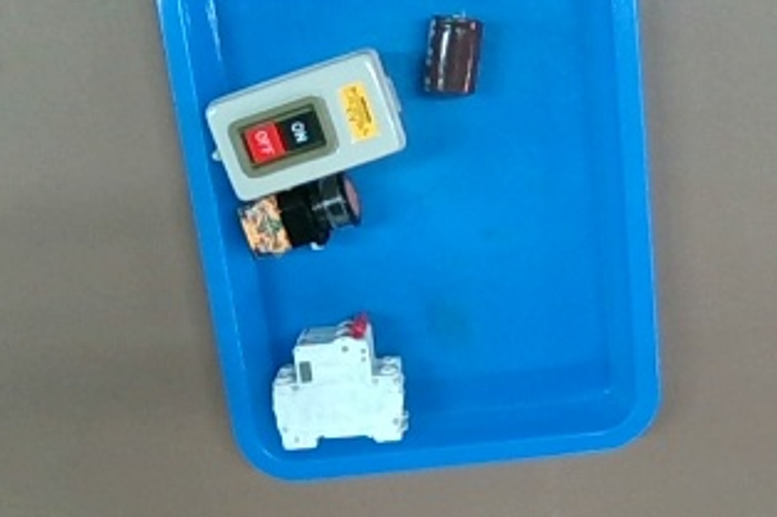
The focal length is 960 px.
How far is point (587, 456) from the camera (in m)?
0.63
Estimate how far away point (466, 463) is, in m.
0.60
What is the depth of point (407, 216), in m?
0.59
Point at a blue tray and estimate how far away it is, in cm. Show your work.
Location: (496, 258)
Edges: (193, 209), (645, 159)
Size in the image = √((645 − 193)² + (209 − 159)²) = 455 px
Real size ≈ 26.2 cm
Distance = focal length × real size / size in the image = 960 × 26.2 / 455 = 55.3 cm
